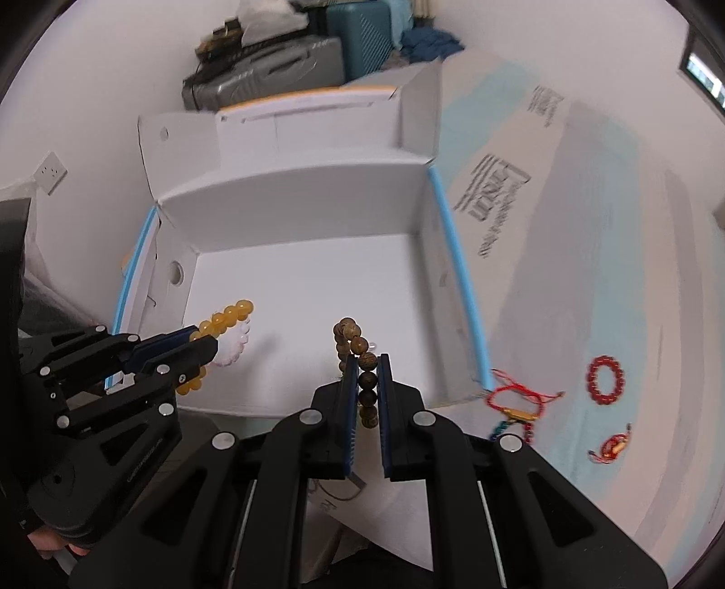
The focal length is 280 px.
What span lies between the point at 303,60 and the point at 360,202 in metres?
0.599

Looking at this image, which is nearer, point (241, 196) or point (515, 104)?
point (241, 196)

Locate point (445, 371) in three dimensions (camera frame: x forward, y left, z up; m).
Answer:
(0.272, -0.079, -0.079)

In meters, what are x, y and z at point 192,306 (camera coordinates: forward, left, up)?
(0.325, 0.241, -0.016)

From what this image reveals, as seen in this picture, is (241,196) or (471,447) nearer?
(471,447)

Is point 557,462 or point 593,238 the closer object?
point 557,462

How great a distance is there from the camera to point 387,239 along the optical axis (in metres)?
0.360

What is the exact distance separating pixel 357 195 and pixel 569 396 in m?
0.357

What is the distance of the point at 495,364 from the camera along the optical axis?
0.943ft

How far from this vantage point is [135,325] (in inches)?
8.61

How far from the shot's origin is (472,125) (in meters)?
0.523

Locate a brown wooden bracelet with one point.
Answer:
[368,362]

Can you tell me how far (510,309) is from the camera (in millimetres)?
318

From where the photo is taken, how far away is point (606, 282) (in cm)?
33.8

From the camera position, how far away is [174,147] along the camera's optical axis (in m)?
0.280

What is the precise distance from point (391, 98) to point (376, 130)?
0.223 feet

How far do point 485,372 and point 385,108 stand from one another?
1.475 feet

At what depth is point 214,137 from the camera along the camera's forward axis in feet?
1.286
